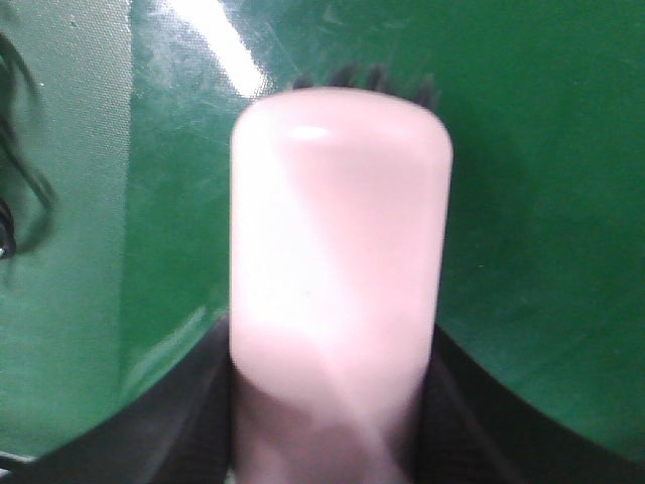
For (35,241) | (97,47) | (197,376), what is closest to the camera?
(197,376)

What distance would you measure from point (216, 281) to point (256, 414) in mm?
137

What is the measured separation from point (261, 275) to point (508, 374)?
0.588 feet

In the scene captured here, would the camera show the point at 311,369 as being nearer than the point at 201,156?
Yes

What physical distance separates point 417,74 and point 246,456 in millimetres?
152

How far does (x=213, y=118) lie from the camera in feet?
0.693

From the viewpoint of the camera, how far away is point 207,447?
0.094m

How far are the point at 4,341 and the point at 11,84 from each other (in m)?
0.130

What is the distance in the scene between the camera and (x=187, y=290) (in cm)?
23.8

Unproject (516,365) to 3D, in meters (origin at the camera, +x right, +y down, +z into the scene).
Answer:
(0.090, 0.064, 0.232)

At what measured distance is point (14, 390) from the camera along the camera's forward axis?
265 millimetres

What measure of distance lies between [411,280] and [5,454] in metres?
0.278

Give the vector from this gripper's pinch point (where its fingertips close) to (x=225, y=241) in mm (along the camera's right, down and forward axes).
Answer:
(-45, -23, 108)

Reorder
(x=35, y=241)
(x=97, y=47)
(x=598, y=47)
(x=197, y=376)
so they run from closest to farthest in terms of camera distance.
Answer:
(x=197, y=376), (x=598, y=47), (x=97, y=47), (x=35, y=241)

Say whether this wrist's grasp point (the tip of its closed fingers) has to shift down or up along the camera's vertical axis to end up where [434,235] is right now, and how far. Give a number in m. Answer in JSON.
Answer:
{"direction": "up", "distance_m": 0.028}

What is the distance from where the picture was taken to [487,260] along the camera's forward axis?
0.218 meters

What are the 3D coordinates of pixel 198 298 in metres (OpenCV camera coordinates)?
(-0.060, 0.034, 0.239)

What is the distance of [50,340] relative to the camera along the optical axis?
0.255 meters

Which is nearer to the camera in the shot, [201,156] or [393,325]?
[393,325]

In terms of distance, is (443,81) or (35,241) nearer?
(443,81)

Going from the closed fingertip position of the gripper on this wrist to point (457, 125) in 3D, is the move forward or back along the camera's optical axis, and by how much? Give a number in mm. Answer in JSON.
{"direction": "forward", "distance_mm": 81}

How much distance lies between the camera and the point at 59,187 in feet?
0.751

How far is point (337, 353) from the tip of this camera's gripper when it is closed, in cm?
2.5

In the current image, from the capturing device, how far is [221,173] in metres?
0.218

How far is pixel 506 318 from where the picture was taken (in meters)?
0.226

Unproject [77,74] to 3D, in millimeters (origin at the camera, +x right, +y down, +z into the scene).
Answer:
(-104, -65, 213)

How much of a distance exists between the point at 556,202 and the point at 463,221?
3.8 cm
